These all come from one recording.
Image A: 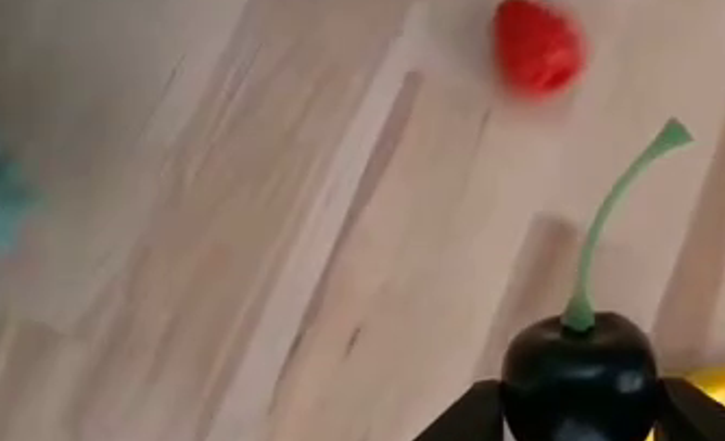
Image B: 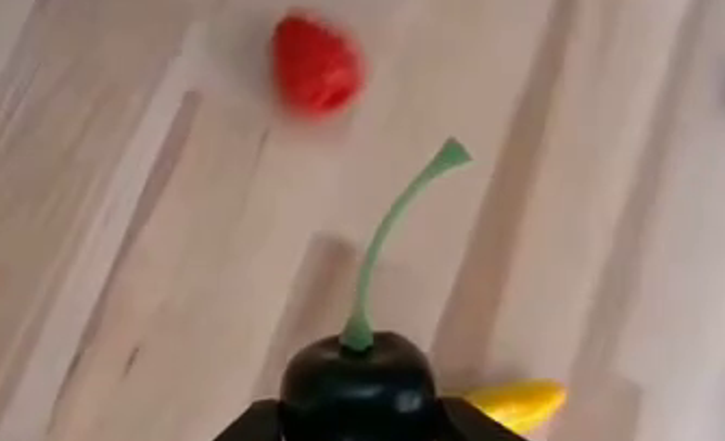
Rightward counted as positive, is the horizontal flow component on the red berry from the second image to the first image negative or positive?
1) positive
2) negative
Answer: 1) positive
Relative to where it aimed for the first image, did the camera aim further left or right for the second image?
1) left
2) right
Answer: 2) right
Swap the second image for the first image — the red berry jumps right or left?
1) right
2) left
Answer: 1) right
